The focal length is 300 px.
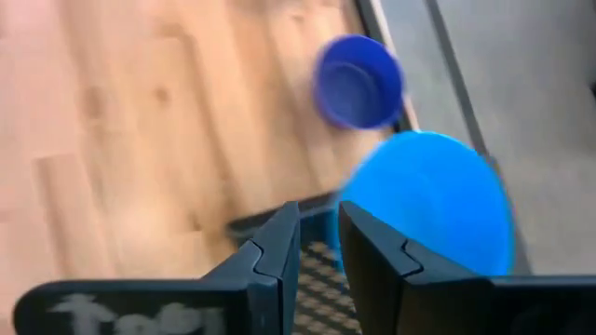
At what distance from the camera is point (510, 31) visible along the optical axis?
5.876 ft

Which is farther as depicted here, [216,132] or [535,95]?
[535,95]

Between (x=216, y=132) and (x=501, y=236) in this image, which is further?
(x=216, y=132)

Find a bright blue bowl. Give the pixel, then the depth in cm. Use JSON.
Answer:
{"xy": [433, 201], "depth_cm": 21.7}

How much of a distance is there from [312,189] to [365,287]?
28.9 cm

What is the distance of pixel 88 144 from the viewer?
306 mm

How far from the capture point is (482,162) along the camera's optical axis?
0.192m

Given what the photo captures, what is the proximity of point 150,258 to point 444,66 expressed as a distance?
5.635 ft

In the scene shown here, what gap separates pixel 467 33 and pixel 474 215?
1879mm

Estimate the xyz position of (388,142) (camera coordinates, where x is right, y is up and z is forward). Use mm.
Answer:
(53, 13, 172)

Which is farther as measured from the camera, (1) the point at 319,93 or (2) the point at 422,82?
(2) the point at 422,82

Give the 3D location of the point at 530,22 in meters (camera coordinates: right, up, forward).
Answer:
(1.450, 0.884, 1.850)

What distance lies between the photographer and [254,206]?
0.346 meters

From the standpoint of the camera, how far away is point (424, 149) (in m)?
0.192

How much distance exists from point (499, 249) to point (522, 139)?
1891 millimetres

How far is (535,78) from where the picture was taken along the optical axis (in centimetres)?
178.8

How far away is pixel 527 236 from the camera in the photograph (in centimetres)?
157.9

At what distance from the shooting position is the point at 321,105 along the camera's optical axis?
356mm
